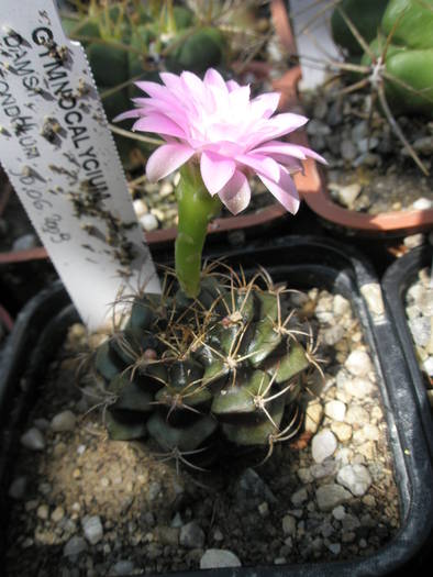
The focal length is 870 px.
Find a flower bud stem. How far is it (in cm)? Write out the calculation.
Pixel: (192, 226)
Edges: (188, 296), (196, 164)
Size in the image = sqrt((196 - 188)**2 + (296 - 164)**2) = 132 px
True size ~ 2.7 cm
Depth = focal length * true size / size in the image = 870 * 2.7 / 132 = 17.8 cm
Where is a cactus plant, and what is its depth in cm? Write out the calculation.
Pixel: (212, 310)
Edges: (192, 465), (219, 76)
Size in the image = sqrt((219 - 192)**2 + (465 - 76)**2) = 390 px
True size ~ 8.4 cm
Depth = focal length * true size / size in the image = 870 * 8.4 / 390 = 18.7 cm
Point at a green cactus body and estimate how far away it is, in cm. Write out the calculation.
Pixel: (203, 367)
Edges: (100, 385), (304, 350)
Size in the image = sqrt((304 - 100)**2 + (385 - 350)**2) = 207 px
True size ~ 4.5 cm
Depth = focal length * true size / size in the image = 870 * 4.5 / 207 = 18.9 cm
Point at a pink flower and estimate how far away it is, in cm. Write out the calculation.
Pixel: (221, 136)
Edges: (133, 99), (300, 169)
Size in the image = sqrt((300 - 133)**2 + (169 - 99)**2) = 181 px
True size ~ 3.4 cm
Depth = focal length * true size / size in the image = 870 * 3.4 / 181 = 16.3 cm
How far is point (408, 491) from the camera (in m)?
0.194
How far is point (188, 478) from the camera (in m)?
0.214
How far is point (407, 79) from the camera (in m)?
0.240
